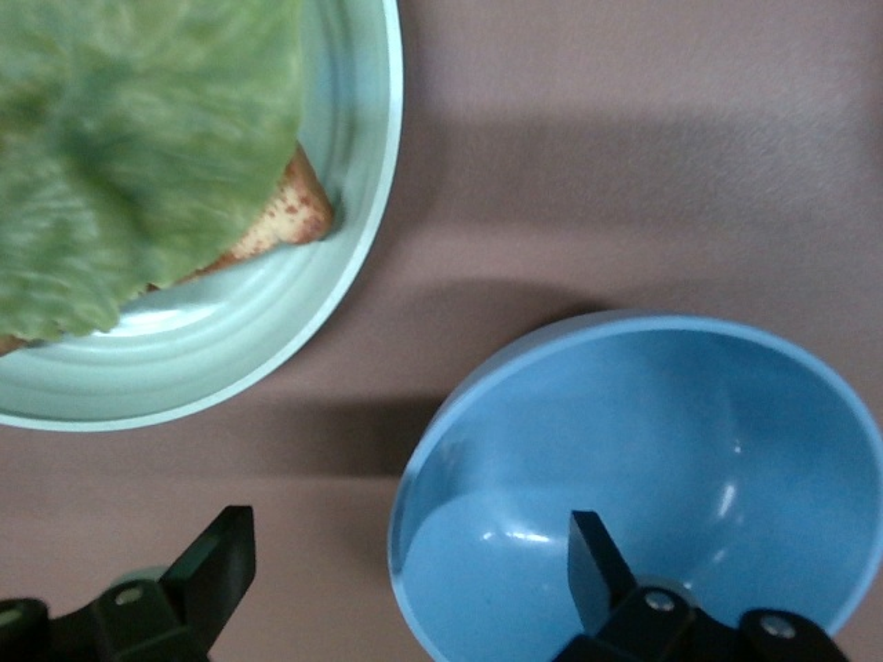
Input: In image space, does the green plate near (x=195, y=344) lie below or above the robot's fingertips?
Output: above
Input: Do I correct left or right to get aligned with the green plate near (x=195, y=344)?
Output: left
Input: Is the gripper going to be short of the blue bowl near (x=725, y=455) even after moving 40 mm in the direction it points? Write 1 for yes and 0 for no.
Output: 0
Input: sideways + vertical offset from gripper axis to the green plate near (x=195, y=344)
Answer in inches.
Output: 2.8 in left; 2.3 in up
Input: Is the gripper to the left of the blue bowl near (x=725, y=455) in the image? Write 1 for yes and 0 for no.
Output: 1
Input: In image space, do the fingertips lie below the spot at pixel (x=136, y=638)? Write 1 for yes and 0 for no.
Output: 0
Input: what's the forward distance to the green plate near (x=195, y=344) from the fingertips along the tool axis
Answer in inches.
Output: around 0.5 in
